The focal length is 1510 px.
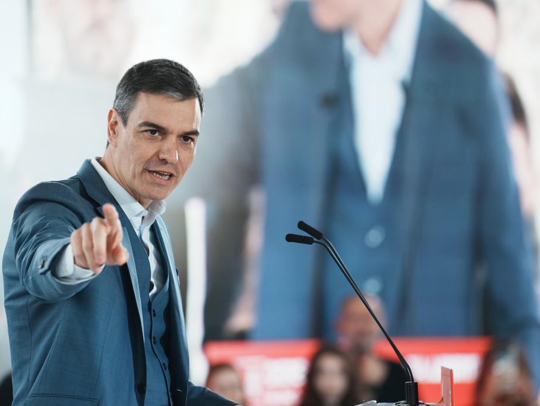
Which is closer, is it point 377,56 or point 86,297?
point 86,297

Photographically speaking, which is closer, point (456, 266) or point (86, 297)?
point (86, 297)

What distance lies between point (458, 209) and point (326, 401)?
1.44 m

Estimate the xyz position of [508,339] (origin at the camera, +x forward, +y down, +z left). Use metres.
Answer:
(8.58, 0.77, -1.36)

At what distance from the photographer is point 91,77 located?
755 cm

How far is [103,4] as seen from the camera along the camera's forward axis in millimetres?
7634

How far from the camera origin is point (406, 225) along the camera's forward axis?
8372mm

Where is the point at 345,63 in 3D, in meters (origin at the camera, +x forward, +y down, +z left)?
(8.32, -0.77, -0.42)

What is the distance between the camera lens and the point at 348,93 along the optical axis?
27.2ft

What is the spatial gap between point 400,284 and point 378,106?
3.25ft

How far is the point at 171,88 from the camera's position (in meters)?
3.00

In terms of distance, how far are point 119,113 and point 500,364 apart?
5771 mm

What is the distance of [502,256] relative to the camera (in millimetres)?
8680

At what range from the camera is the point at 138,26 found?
304 inches

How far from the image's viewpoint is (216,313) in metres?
7.75

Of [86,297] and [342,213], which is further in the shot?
[342,213]

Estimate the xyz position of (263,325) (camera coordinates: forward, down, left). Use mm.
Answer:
(7865, 638, 34)

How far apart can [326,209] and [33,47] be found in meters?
1.84

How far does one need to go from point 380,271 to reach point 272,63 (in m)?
1.27

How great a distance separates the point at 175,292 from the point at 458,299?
17.7 feet

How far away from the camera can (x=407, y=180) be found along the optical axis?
8.42 metres
